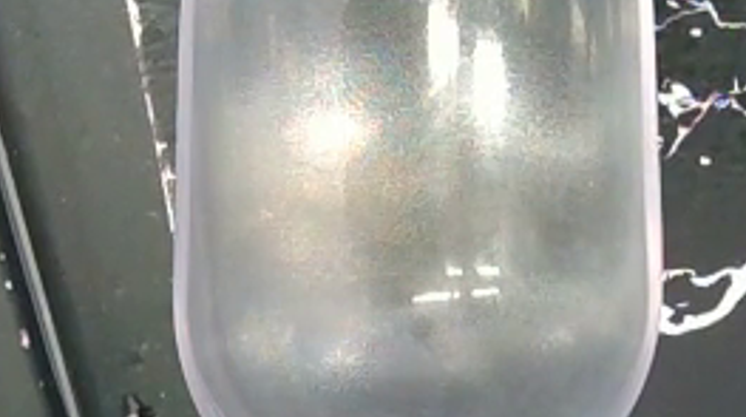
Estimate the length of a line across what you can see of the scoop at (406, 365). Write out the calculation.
Real span ≈ 5.5 cm
Edge pixels: (185, 365), (648, 365)
Span in the image = 648 - 185 = 463 px
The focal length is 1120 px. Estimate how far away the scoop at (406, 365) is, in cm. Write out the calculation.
Depth = focal length * real span / span in the image = 1120 * 5.5 / 463 = 13.3 cm
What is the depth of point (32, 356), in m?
0.28
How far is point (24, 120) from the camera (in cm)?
25.1
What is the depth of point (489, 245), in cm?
12.4
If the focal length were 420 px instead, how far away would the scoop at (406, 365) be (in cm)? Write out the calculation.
Depth = focal length * real span / span in the image = 420 * 5.5 / 463 = 5.0 cm
